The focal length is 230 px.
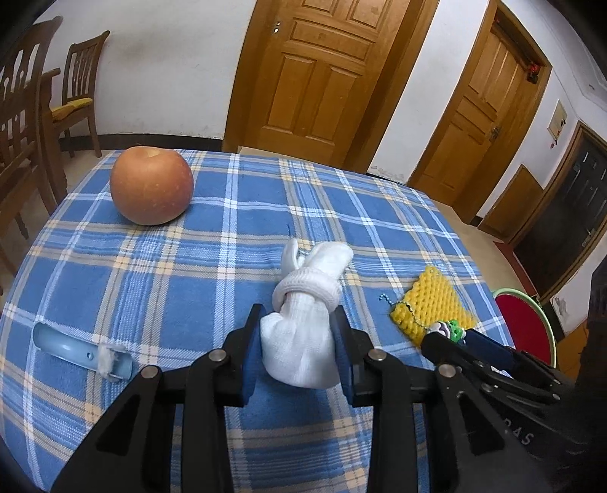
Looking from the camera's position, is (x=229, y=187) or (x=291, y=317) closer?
(x=291, y=317)

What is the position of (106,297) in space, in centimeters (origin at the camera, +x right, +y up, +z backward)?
(-13.7, -3.4, -11.7)

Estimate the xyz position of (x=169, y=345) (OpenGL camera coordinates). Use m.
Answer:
(-0.080, -0.059, -0.115)

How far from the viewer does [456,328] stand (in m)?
0.148

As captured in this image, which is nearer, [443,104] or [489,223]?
[443,104]

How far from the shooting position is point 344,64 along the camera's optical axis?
1173 mm

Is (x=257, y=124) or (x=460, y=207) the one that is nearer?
(x=257, y=124)

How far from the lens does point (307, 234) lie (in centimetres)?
21.8

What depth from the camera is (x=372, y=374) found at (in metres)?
0.071

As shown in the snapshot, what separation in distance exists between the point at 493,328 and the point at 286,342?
0.263 metres

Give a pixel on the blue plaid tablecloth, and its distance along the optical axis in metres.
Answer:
(189, 273), 0.154 metres

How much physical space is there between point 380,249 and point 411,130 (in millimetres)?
1480

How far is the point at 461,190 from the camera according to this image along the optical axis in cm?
194.7

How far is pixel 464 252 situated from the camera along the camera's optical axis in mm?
292

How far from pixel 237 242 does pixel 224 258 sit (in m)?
0.021

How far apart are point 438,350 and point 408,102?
1.546 metres

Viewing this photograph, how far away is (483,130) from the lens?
1.445m

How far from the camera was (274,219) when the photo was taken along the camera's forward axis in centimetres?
22.0
